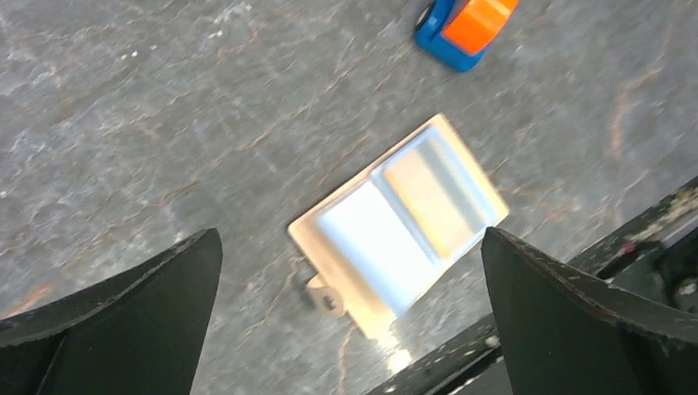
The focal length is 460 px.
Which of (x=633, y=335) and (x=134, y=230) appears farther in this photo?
(x=134, y=230)

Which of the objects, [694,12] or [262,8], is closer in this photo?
[262,8]

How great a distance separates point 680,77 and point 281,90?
1.404 ft

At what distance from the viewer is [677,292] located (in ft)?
1.37

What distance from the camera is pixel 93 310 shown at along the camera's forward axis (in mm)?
84

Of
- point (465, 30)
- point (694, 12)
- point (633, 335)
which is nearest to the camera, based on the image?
point (633, 335)

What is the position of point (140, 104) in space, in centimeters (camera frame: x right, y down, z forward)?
(-14.3, -6.4, 31.2)

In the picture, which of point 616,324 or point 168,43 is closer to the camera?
point 616,324

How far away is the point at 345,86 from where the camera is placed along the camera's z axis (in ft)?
1.17

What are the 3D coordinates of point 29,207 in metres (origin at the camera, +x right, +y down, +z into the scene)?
(-0.200, 0.006, 0.287)

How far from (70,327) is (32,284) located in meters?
0.26

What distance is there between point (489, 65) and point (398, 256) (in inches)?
7.59

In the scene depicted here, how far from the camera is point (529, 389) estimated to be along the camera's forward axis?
112 millimetres

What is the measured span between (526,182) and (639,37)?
0.22 m

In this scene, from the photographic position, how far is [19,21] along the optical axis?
0.30 metres

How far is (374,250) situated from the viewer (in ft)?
1.11

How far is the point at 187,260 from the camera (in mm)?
120

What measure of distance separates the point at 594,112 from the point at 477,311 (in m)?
0.23

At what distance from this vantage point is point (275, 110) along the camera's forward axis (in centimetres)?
33.9

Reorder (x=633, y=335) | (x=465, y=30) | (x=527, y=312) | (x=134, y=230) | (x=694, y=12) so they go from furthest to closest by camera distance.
(x=694, y=12)
(x=465, y=30)
(x=134, y=230)
(x=527, y=312)
(x=633, y=335)

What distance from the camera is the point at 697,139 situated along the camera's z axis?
46.7 cm

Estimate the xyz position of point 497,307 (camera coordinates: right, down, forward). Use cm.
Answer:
(4.4, 3.2, 13.4)

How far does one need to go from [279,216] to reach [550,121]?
0.26 metres
